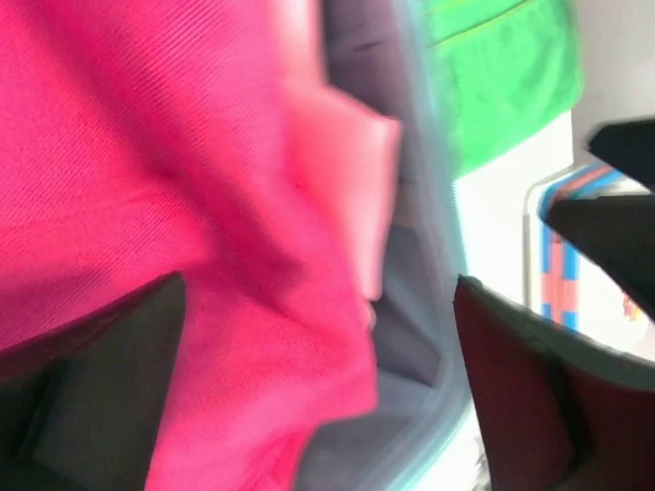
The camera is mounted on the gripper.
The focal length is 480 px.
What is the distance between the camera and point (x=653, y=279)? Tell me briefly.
154 mm, roughly.

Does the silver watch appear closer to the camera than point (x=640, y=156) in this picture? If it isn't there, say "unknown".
unknown

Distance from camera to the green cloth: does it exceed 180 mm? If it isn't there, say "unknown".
yes

